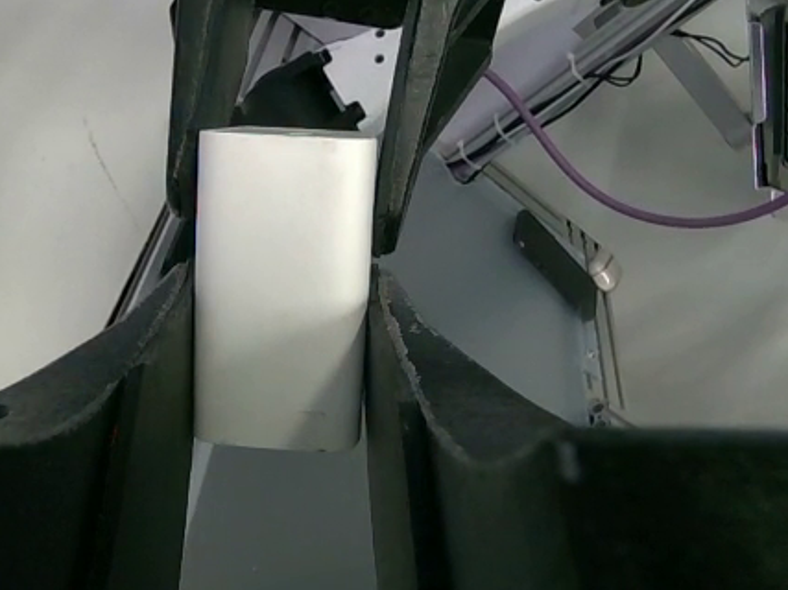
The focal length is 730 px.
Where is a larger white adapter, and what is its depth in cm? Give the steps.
Position in the image: (285, 196)
Edge pixels: (271, 446), (289, 132)
Size in pixels = √((289 − 271)² + (446 − 132)²) = 315 px
Actual size ≈ 5.4 cm
Distance from the camera = focal length × actual size ÷ size in pixels = 730 × 5.4 ÷ 315 = 12.5 cm
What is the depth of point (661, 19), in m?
0.709
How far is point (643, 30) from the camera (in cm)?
72.2
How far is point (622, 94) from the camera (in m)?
0.891
